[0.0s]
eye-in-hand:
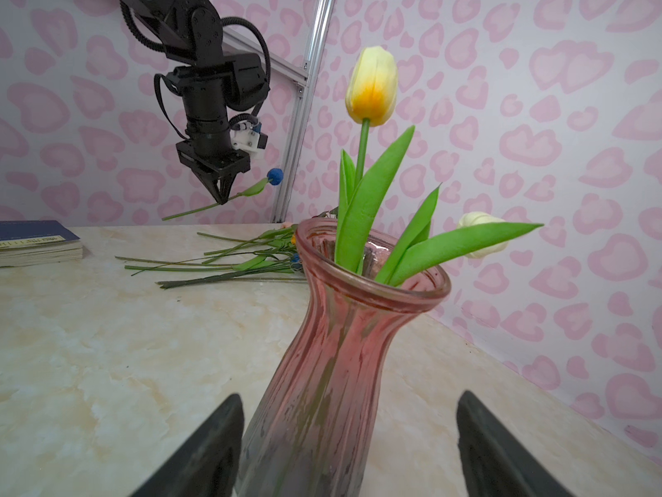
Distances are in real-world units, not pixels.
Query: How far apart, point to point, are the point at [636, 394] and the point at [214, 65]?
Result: 787 mm
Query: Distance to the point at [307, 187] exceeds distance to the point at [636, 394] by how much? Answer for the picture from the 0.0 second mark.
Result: 450 mm
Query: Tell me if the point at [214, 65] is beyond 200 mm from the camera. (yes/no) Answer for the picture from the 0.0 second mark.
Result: yes
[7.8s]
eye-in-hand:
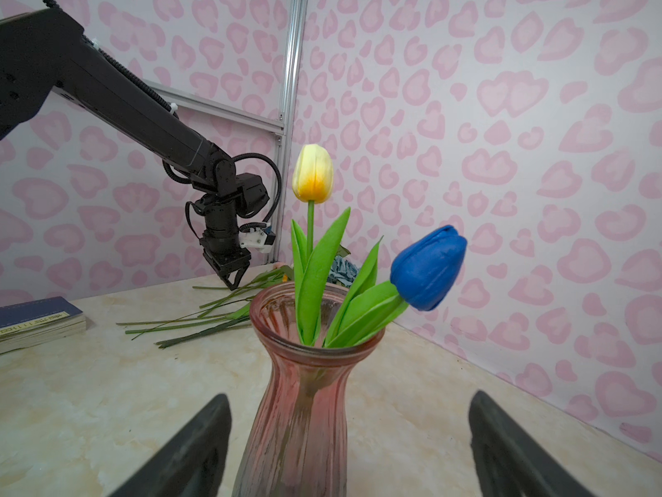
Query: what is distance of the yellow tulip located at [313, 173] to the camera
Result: 219 mm
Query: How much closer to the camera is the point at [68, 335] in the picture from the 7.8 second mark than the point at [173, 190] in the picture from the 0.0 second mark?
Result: 238 mm
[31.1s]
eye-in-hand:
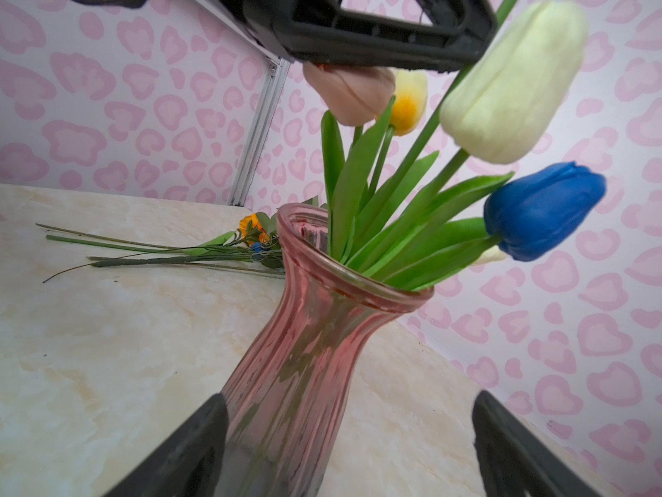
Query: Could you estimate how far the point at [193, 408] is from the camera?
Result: 271 mm
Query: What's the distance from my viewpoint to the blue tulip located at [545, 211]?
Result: 105 mm
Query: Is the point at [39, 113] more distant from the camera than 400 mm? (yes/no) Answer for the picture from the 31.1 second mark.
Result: yes
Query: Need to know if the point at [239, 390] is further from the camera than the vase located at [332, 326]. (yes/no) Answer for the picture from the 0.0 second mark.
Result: yes
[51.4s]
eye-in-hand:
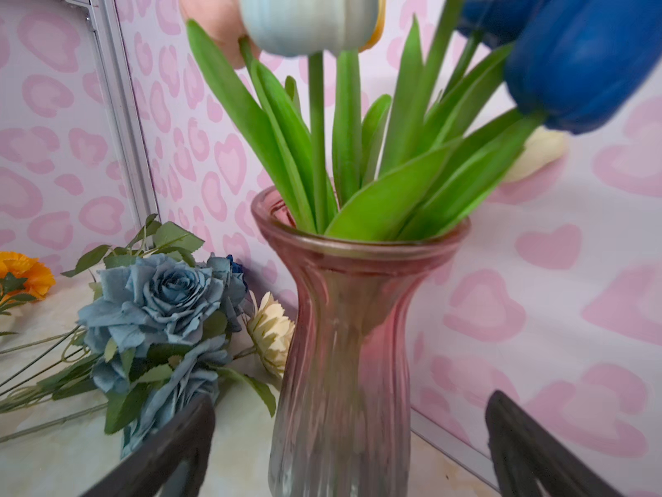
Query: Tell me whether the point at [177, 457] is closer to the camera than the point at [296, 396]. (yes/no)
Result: yes
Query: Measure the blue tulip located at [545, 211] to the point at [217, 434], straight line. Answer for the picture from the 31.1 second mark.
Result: 139 mm
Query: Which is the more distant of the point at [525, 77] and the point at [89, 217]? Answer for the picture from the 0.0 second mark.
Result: the point at [89, 217]
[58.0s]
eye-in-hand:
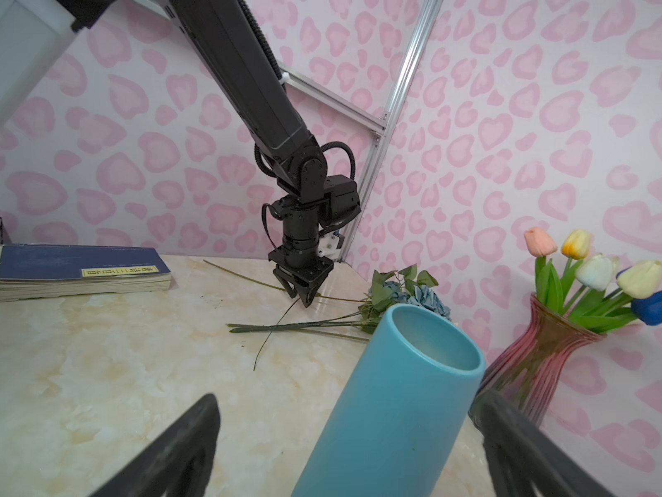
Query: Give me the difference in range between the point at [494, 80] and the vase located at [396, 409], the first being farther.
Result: 432 mm
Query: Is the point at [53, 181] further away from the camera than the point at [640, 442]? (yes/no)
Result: yes
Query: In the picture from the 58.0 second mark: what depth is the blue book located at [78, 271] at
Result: 422 mm
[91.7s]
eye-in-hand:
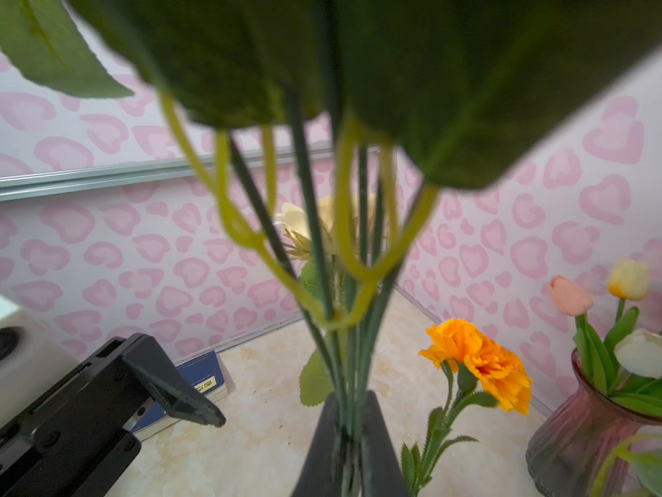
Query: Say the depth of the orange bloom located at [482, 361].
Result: 178 mm
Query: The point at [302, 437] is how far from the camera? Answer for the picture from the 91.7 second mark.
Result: 486 mm
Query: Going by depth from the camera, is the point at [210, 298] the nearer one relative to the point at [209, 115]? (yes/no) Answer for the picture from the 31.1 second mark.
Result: yes
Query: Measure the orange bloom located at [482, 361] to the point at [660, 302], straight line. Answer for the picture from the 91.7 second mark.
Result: 366 mm
